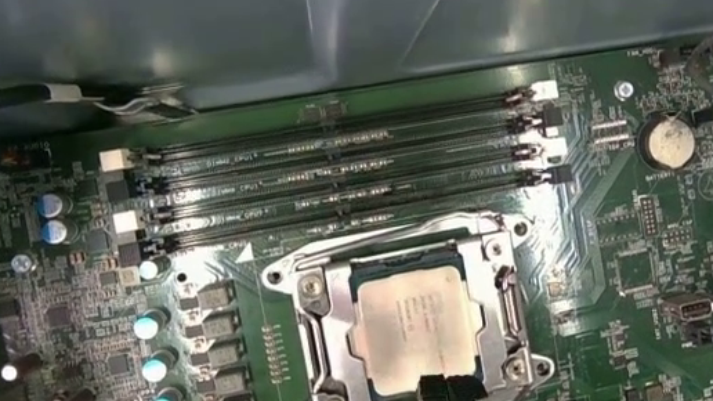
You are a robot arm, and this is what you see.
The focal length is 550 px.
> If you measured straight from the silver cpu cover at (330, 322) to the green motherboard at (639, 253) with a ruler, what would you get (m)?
0.125 metres.
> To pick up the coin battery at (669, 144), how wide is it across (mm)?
23 millimetres.
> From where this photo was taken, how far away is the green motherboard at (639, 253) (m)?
0.221 metres.
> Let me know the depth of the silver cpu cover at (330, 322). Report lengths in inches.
7.7 inches.
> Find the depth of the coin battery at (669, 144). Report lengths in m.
0.215 metres.
